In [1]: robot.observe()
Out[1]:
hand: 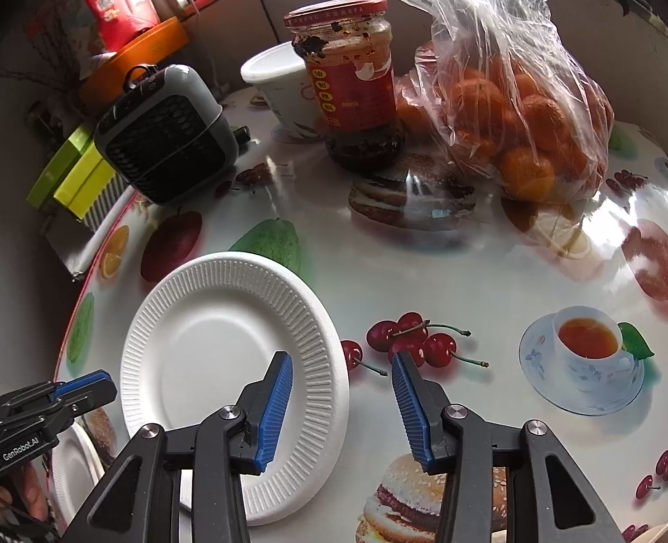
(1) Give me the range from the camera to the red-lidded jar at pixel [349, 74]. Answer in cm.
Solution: 14.1 centimetres.
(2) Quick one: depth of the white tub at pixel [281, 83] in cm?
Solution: 19.2 centimetres.
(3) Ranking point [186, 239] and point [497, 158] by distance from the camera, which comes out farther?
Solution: Point [186, 239].
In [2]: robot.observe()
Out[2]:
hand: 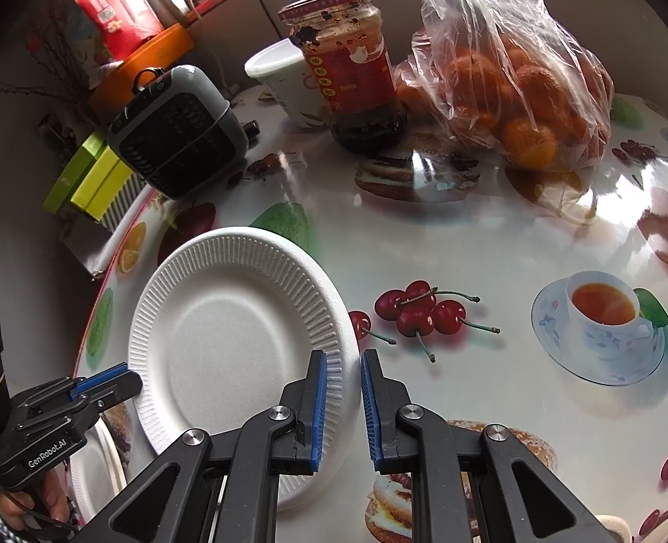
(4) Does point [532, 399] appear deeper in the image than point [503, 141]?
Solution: No.
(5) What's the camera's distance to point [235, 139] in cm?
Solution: 24.6 centimetres.
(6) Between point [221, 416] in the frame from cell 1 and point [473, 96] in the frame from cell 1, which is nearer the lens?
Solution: Point [221, 416] in the frame from cell 1.
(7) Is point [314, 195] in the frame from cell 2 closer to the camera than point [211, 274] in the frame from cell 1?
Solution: No.
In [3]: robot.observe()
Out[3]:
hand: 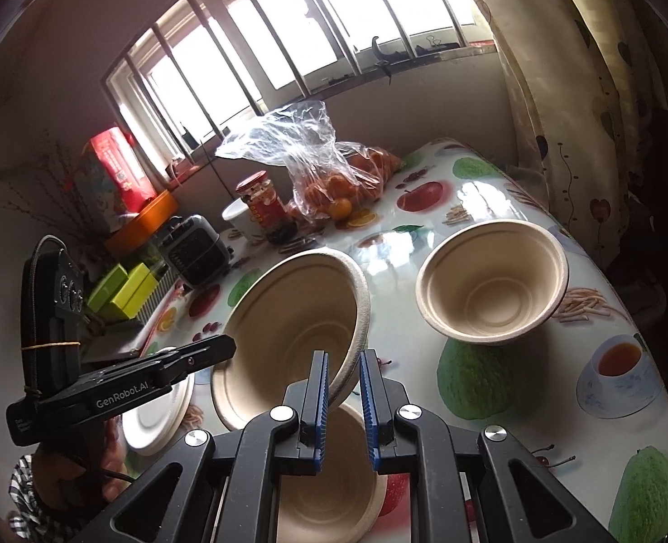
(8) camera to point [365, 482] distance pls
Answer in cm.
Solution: 16.0 centimetres.
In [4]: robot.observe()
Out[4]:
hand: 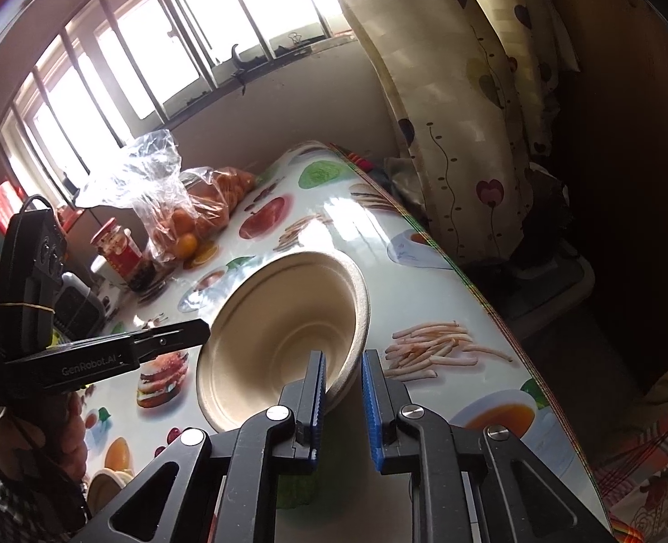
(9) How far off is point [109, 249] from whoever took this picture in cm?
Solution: 36.0 centimetres.
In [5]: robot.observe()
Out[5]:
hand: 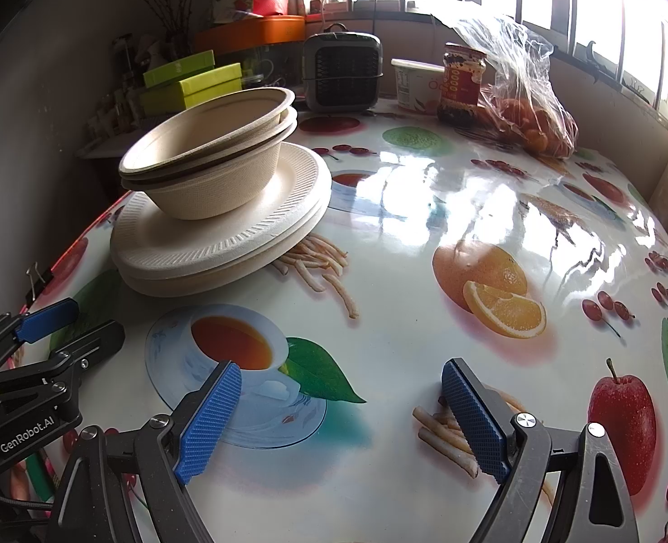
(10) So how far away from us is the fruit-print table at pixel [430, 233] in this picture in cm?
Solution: 18.0 centimetres.
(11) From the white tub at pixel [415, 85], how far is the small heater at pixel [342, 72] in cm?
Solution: 12.7 centimetres.
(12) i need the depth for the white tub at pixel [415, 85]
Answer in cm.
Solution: 37.2 centimetres.
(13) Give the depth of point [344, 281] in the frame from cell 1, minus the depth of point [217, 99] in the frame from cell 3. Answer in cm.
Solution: -46.9 centimetres.
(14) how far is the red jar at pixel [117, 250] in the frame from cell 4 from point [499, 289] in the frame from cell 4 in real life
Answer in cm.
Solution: 74.8 centimetres.
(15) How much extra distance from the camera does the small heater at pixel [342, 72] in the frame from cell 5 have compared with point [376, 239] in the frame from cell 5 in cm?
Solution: 15.6 centimetres.
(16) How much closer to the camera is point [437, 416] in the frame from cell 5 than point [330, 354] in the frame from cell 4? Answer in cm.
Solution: 8.1 centimetres.
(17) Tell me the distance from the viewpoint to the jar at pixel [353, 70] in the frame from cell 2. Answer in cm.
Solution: 15.0 centimetres.
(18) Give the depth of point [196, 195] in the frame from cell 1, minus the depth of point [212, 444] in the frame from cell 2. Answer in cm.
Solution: 19.8 centimetres.
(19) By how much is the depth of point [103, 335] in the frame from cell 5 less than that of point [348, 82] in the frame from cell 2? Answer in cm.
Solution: 4.6 centimetres.
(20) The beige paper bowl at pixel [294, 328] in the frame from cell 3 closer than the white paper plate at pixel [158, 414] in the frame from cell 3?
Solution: Yes.
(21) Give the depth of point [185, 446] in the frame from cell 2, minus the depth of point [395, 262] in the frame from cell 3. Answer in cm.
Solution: -28.2 centimetres.
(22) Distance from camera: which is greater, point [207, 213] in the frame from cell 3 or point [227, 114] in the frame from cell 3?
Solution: Point [207, 213] in the frame from cell 3.
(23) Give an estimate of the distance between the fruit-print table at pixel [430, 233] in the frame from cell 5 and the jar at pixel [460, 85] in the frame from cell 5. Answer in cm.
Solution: 30.3 centimetres.
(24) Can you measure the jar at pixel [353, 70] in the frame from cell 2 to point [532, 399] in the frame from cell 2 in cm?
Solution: 22.0 centimetres.
